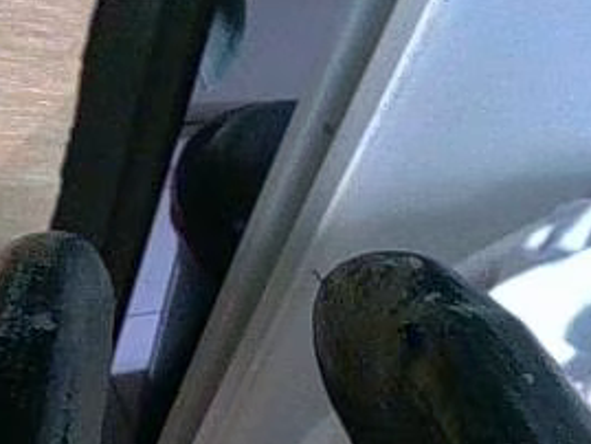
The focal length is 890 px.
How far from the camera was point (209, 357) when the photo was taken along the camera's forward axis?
58.8 centimetres

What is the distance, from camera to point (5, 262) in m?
0.088

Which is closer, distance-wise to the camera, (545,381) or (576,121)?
(545,381)

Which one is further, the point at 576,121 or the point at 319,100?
the point at 319,100

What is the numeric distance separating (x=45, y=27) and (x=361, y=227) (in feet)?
0.654

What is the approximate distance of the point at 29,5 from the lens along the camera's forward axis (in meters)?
0.364

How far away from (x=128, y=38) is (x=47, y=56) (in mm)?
65

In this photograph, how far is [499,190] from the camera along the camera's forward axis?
1.327ft

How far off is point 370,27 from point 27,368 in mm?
403

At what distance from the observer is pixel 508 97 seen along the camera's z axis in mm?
398

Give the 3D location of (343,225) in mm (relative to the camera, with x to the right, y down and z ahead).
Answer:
(25, 2, 491)

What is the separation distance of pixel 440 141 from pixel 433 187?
0.074ft

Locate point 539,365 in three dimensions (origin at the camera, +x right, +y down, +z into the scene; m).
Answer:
(0.020, 0.012, 0.076)

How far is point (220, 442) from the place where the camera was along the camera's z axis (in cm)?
61.3

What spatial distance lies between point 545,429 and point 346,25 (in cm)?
40.9

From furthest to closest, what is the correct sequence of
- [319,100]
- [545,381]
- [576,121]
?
[319,100]
[576,121]
[545,381]

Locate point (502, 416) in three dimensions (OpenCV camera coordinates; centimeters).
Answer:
(1.5, 1.5, 7.0)

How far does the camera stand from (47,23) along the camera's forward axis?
37.3 cm

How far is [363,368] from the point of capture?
0.090 m

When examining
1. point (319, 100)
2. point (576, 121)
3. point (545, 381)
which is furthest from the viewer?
point (319, 100)

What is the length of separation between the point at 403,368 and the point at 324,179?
0.411 metres

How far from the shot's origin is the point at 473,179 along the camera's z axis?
417 millimetres
